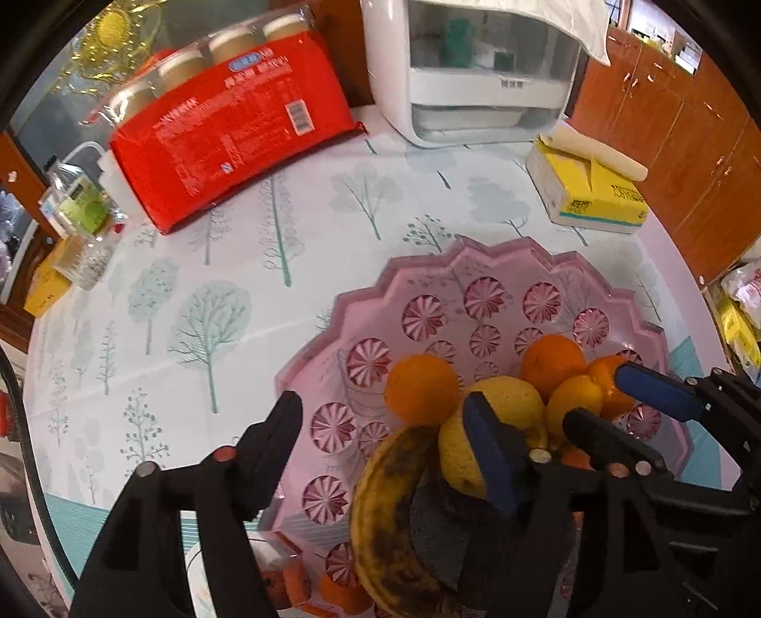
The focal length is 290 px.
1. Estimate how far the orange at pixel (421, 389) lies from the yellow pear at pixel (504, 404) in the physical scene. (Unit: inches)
1.8 in.
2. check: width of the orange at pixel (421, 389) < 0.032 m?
No.
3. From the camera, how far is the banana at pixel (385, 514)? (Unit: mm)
122 mm.
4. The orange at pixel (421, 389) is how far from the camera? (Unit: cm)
14.9 cm.
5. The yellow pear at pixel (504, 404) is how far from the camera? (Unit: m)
0.135 m.
